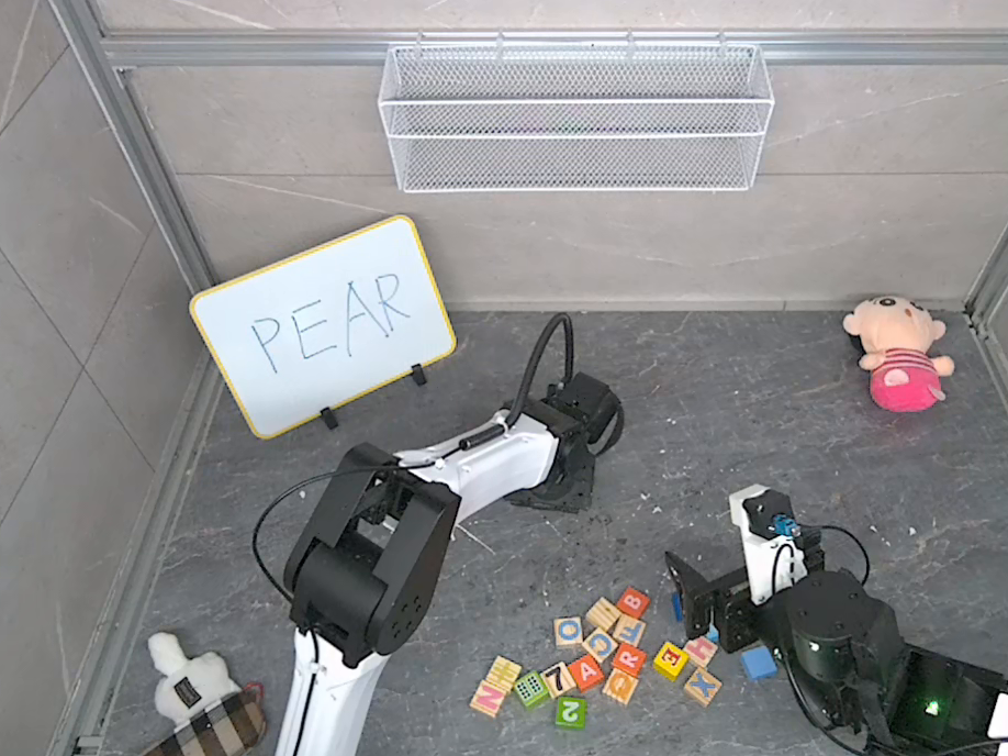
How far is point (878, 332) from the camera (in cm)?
111.5
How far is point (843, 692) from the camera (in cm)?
58.3
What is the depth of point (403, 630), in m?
0.575
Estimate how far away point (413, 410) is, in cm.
111.5
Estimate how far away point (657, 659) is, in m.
0.873
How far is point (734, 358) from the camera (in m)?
1.176
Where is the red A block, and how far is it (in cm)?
(588, 673), 86.5 cm
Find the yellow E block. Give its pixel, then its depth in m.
(671, 662), 0.873 m
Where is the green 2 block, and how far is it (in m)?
(571, 713), 0.839 m
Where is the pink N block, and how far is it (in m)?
(488, 697), 0.854 m
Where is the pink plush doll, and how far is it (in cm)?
(897, 336), 111.3 cm
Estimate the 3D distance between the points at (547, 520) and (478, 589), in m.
0.123
